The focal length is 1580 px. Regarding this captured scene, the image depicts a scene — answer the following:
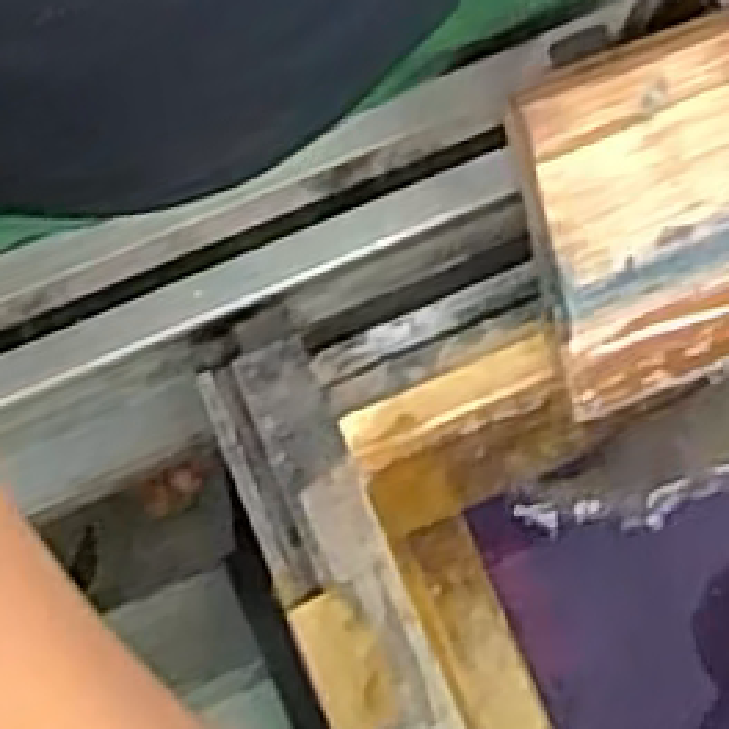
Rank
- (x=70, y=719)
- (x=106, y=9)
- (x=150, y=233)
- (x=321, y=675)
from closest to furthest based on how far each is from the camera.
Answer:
(x=106, y=9)
(x=70, y=719)
(x=321, y=675)
(x=150, y=233)

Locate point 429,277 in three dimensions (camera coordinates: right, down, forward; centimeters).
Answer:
(2.3, -3.1, 55.1)

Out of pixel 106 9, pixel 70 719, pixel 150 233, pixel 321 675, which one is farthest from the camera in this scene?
pixel 150 233

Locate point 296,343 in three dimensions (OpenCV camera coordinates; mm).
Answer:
(-23, -7, 548)

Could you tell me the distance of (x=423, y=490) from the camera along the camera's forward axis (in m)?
0.554

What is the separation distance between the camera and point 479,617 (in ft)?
1.792

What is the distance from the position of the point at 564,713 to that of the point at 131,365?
0.622 ft

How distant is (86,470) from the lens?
0.553m

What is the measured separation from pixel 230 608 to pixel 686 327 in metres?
0.186

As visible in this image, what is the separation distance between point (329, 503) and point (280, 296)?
0.248 feet

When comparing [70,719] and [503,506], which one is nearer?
[70,719]

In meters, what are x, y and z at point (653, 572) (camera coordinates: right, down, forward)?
(0.099, 0.071, 0.552)

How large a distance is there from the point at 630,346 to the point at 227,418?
5.48 inches

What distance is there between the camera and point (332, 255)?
0.553 metres

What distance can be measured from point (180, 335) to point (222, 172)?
15.6 centimetres

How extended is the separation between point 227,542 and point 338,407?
67 millimetres

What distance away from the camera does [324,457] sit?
0.538 meters

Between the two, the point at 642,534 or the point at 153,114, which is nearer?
the point at 153,114

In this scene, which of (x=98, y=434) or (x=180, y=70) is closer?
(x=180, y=70)

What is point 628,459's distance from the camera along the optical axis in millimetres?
558

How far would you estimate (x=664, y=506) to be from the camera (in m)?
0.553

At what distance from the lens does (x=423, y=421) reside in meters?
0.542

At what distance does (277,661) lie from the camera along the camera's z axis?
560 mm
